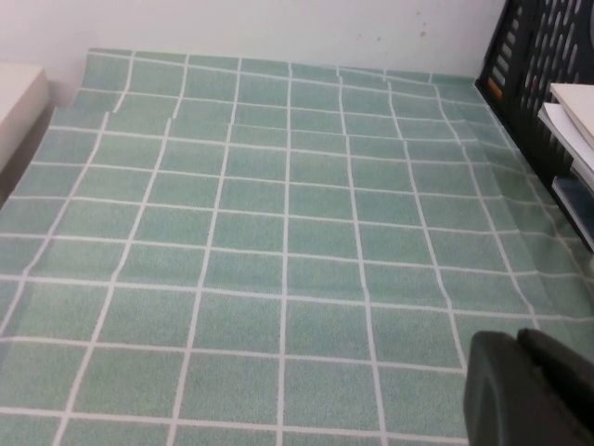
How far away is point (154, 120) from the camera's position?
457 millimetres

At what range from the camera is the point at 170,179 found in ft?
1.301

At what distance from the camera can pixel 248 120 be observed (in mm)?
479

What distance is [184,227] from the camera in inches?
14.10

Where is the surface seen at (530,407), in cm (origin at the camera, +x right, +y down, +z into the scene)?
(3.4, 2.7, 8.5)

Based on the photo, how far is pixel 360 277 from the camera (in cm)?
34.0

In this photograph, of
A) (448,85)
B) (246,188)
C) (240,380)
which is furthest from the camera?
(448,85)

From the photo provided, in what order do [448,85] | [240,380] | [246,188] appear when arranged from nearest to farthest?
[240,380], [246,188], [448,85]

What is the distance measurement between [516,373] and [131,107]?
43.2cm

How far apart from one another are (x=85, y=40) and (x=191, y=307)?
34.0 centimetres

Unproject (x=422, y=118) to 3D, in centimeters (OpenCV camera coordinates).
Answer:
(11.3, -10.1, 51.8)

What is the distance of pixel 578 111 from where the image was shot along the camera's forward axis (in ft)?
1.012

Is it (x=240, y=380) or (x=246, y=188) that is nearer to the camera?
(x=240, y=380)

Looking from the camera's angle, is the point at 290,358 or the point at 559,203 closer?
the point at 290,358

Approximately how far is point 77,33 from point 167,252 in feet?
0.969

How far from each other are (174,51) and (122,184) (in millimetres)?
207

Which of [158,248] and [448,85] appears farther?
[448,85]

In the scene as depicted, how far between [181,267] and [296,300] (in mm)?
70

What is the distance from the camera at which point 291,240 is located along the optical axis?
0.360m

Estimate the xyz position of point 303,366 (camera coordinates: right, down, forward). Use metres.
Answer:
(0.002, 0.069, 0.285)

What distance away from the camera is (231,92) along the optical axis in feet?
1.670

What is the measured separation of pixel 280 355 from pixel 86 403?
0.305ft

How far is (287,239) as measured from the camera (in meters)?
0.360
